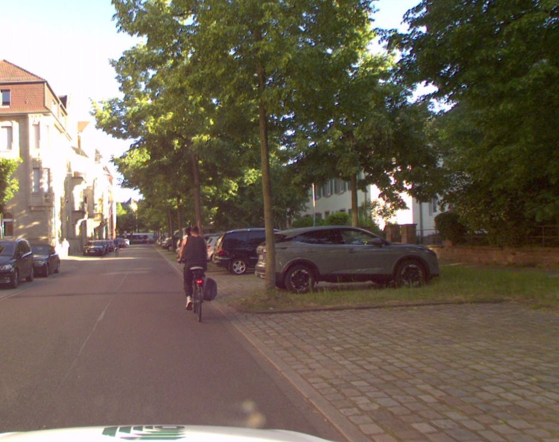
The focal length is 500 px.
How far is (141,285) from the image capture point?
15.1 m

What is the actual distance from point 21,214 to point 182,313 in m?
33.5

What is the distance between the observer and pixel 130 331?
7641 millimetres

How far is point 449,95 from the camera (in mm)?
10270

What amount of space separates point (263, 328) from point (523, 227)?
43.6 ft

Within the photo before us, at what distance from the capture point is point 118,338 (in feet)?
23.3

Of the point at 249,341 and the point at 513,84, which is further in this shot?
the point at 513,84

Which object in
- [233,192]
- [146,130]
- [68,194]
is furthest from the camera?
[68,194]

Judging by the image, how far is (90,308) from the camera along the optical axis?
9903mm

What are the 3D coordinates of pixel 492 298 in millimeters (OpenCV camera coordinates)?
(3715, 1436, 10865)

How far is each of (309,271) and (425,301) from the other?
10.1ft

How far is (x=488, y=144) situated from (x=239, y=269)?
976 centimetres

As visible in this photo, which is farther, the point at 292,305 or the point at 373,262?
the point at 373,262

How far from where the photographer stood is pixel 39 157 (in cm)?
3743

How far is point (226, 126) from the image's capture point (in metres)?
11.9

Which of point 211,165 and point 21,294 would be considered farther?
point 211,165

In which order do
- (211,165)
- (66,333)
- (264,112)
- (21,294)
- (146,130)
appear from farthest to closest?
1. (211,165)
2. (146,130)
3. (21,294)
4. (264,112)
5. (66,333)

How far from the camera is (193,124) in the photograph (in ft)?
40.6

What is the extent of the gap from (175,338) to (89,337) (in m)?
1.28

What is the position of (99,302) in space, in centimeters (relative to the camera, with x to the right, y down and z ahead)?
(-415, 186, 1098)

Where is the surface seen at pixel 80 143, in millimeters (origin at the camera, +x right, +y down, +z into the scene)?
(-24187, -9447, 57711)

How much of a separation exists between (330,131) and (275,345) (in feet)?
49.8

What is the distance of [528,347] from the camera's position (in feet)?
22.6
